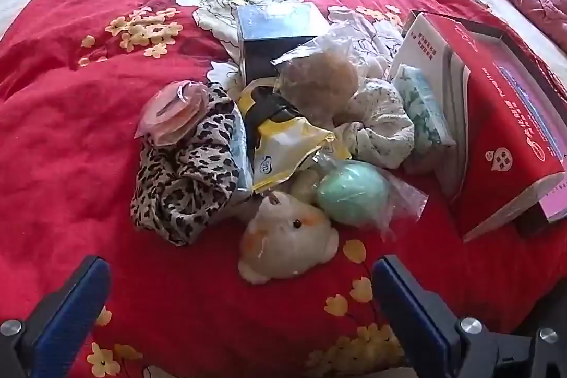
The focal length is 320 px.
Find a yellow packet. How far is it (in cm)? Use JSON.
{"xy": [284, 136], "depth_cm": 19.2}
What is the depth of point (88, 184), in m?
0.221
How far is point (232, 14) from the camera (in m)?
0.346
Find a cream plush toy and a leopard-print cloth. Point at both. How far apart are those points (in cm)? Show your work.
Cream plush toy: at (286, 237), depth: about 17.5 cm
Leopard-print cloth: at (184, 182), depth: about 17.1 cm
Gap in the image plane: about 6.4 cm
Depth gap = 17.5 - 17.1 = 0.4 cm
Distance = sqrt(gap in the image plane^2 + depth gap^2) = sqrt(6.4^2 + 0.4^2) = 6.4 cm
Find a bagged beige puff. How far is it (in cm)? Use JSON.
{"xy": [320, 75], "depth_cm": 20.7}
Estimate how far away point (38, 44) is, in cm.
29.2
